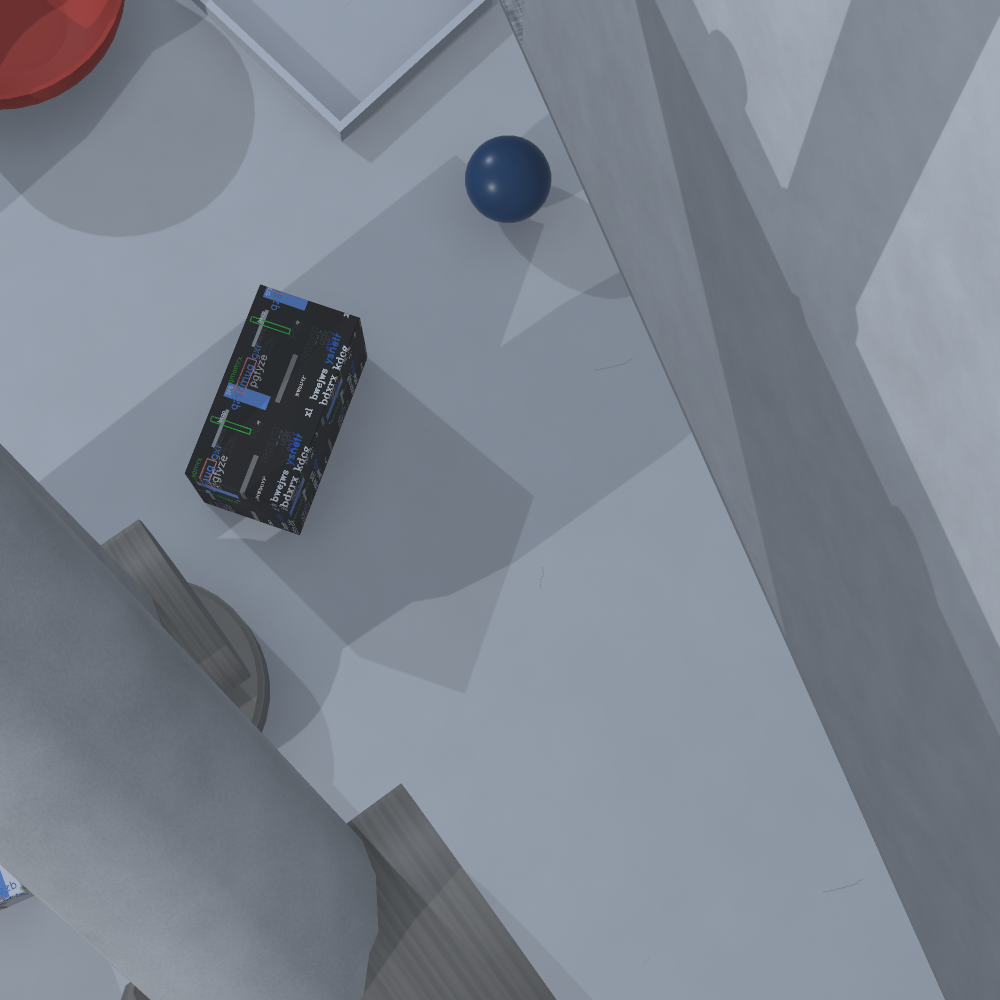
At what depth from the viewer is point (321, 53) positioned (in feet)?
3.858

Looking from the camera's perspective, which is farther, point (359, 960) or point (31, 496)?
point (359, 960)

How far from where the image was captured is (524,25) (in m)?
1.864

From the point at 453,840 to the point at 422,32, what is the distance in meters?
0.544

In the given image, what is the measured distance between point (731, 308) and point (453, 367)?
0.444 m

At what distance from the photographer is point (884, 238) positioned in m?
1.097

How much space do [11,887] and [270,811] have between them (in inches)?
21.97

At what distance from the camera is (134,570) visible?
0.884 metres

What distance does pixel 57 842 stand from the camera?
477 millimetres

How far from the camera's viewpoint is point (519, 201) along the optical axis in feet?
3.639

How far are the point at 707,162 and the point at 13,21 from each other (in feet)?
1.814

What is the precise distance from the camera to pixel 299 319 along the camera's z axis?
105.2 centimetres

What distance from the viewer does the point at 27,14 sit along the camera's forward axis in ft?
3.866

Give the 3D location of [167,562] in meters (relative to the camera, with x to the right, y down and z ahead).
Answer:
(-0.172, 0.032, 0.891)

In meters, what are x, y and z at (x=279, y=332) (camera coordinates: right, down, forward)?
(-0.134, -0.102, 1.050)

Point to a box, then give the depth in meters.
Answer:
(278, 409), 1.039 meters

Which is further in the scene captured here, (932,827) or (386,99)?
(932,827)

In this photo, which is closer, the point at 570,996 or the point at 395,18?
the point at 570,996
